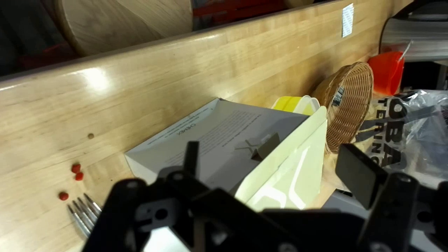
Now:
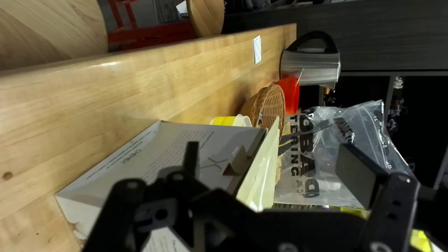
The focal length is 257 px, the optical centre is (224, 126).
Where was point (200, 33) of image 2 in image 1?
[289, 3]
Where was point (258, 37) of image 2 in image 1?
[350, 5]
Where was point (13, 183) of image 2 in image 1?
[94, 142]
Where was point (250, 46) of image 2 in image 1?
[336, 17]
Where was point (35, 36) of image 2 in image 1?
[133, 17]
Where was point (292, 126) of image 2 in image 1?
[379, 111]
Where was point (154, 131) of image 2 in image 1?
[211, 108]
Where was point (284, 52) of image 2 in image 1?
[389, 20]
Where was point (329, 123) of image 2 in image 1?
[433, 111]
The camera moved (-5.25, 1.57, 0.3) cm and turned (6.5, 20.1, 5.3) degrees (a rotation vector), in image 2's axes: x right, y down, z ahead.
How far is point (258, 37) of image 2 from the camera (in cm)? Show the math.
Same point in image 1: (350, 5)
Lens distortion: small
Corrected for the turn = (350, 5) rotated by (-6.5, -20.1, -5.3) degrees = (240, 42)
Shift in x = 240 - 258 = -18 px
Pixels from centre = 240 - 224 = 16 px
Depth = (focal length × move right - pixels from centre × move ahead) / shift = (257 × (-5.25) - 16 × 0.3) / (-18) = (-1349.25 - 4.8) / (-18) = -1354.05 / (-18) = 75.2 cm
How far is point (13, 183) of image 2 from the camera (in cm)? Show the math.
Same point in image 1: (94, 142)
Lens distortion: small
Corrected for the turn = (94, 142) rotated by (-6.5, -20.1, -5.3) degrees = (-51, 203)
Shift in x = -51 - 13 = -64 px
Pixels from centre = -51 - 224 = -275 px
Depth = (focal length × move right - pixels from centre × move ahead) / shift = (257 × (-5.25) - (-275) × 0.3) / (-64) = (-1349.25 - (-82.5)) / (-64) = -1266.75 / (-64) = 19.8 cm
